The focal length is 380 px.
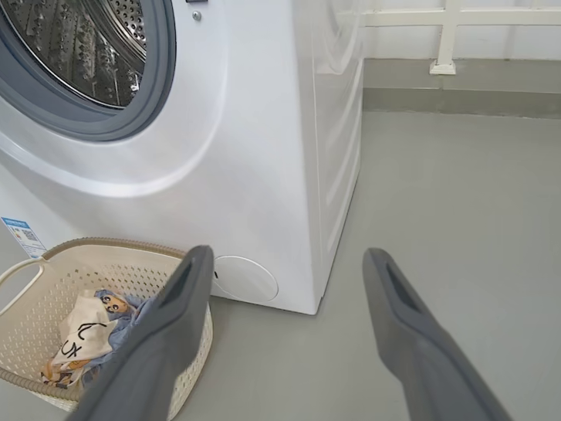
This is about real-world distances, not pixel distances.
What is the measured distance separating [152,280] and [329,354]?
0.282 meters

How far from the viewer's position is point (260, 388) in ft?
1.667

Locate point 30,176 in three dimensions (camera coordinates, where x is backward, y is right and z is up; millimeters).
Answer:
(-546, -363, 49)

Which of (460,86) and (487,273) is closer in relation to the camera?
(487,273)

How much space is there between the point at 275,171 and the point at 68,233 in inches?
15.99

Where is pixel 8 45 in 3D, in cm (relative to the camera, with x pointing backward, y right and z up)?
(-47.9, -35.6, 21.6)

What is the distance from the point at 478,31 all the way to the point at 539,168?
499 mm

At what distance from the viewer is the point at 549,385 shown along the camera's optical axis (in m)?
0.469

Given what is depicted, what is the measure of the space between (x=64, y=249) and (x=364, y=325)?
0.457m

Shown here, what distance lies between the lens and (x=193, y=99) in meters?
0.397

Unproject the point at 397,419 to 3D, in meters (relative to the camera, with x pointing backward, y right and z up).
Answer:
(-0.462, 0.137, -0.247)

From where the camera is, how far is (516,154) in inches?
33.47

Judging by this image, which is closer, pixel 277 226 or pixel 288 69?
pixel 288 69

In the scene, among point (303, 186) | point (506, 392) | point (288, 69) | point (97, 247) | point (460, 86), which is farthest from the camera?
point (460, 86)

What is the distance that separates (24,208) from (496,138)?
992 mm

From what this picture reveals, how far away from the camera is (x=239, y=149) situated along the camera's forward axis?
40.3 centimetres

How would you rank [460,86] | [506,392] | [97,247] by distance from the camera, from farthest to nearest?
[460,86] → [97,247] → [506,392]

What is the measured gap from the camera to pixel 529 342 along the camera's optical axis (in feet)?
1.687

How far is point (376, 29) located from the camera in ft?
3.598

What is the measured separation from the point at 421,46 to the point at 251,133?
0.920 metres

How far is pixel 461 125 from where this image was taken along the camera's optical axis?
3.204 feet

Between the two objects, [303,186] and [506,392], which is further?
[506,392]

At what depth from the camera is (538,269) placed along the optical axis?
60.4 centimetres
